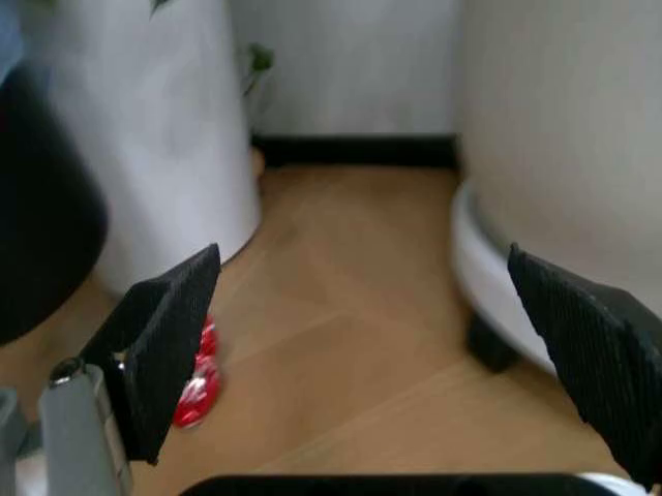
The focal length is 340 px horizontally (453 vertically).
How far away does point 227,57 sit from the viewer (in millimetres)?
584

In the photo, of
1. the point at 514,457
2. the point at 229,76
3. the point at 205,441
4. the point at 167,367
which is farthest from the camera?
the point at 229,76

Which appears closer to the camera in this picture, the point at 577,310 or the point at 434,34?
the point at 577,310

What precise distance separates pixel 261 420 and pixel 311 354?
9.5 centimetres

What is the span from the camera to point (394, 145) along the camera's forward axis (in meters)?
0.833

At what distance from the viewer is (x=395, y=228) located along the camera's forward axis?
0.651m

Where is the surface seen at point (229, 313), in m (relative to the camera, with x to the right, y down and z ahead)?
(-0.161, 0.077, 0.548)

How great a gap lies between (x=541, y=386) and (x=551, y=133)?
227 millimetres

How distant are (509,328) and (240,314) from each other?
1.270 ft

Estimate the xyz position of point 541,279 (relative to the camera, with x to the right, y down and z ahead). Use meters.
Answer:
(0.065, 0.006, 0.100)

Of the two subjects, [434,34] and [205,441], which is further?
[434,34]

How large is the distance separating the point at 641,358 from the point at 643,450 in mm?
15

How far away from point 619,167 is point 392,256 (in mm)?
372

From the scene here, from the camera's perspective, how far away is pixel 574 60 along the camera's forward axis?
227 millimetres

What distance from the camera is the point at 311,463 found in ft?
1.169

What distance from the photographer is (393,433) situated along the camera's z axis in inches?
14.33

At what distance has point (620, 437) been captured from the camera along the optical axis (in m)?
0.077

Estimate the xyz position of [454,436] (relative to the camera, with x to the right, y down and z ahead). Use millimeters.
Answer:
(135, 147, 350)

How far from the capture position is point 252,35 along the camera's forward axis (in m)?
0.858

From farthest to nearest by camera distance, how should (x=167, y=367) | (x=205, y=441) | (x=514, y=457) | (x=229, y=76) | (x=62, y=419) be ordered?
1. (x=229, y=76)
2. (x=205, y=441)
3. (x=514, y=457)
4. (x=167, y=367)
5. (x=62, y=419)

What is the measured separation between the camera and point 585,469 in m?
0.313

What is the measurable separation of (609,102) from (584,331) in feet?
0.669

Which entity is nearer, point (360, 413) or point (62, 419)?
point (62, 419)
